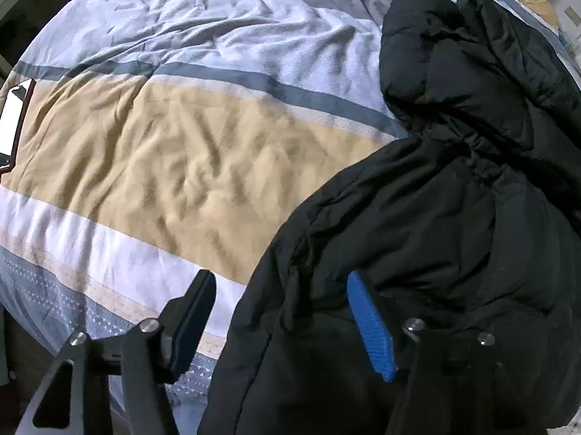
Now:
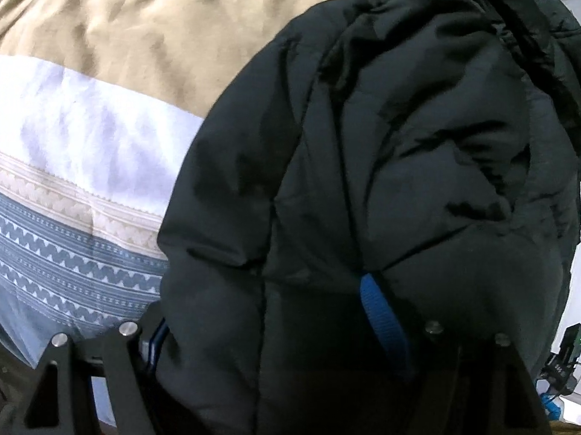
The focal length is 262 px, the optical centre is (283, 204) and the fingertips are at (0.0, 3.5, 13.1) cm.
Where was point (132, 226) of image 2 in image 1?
[212, 343]
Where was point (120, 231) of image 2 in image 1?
[205, 349]
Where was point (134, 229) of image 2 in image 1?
[213, 345]
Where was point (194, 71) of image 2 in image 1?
[241, 257]
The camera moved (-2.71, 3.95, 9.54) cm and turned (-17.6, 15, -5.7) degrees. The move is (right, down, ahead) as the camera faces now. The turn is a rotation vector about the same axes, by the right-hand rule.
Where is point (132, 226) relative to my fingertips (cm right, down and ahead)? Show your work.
Same point in image 1: (212, 343)
Lens distortion: too large to triangulate
Depth: about 25.1 cm
Right of the camera: about -16.5 cm
Down from the camera: about 2.4 cm
Offset = (right, down, depth) - fingertips = (-16.5, 2.4, 25.1) - (0.0, 3.5, 13.1) = (-16.5, -1.1, 12.0) cm
Would the fingertips close on that exact spot? no
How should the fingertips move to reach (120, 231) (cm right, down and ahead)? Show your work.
Same point in image 1: (205, 349)
Lens distortion: too large to triangulate
Depth: about 24.4 cm
Right of the camera: about -17.8 cm
Down from the camera: about 3.0 cm
Offset = (right, down, depth) - fingertips = (-17.8, 3.0, 24.4) - (0.0, 3.5, 13.1) = (-17.8, -0.5, 11.3) cm
Would the fingertips close on that exact spot? no
